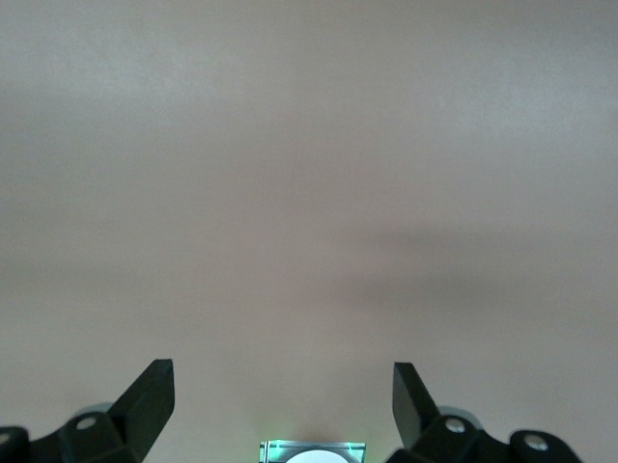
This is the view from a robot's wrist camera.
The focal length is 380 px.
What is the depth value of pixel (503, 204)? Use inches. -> It's about 23.0 inches away.
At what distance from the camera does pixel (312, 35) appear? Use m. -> About 0.507 metres.
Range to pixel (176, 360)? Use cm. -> 62.2 centimetres from the camera.
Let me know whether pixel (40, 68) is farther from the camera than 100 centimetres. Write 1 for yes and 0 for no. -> 0
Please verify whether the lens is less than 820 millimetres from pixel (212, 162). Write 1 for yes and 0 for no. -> 1
